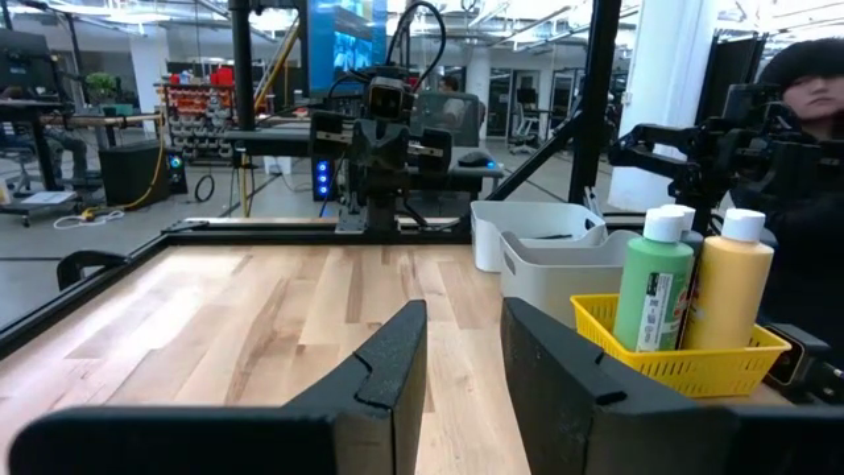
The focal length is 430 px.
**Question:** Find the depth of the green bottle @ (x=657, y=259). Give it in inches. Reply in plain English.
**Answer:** The green bottle @ (x=657, y=259) lies at roughly 13.2 inches from the camera.

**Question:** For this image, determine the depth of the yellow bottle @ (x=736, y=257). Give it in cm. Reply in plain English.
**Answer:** The yellow bottle @ (x=736, y=257) has a depth from the camera of 34.2 centimeters.

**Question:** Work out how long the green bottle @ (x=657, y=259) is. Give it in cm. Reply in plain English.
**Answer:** The maximum extent of the green bottle @ (x=657, y=259) is roughly 11.9 centimeters.

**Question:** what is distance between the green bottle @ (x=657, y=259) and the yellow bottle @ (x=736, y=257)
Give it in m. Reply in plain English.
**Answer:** In the real scene, the green bottle @ (x=657, y=259) and the yellow bottle @ (x=736, y=257) are separated by 0.069 meters, point to point.

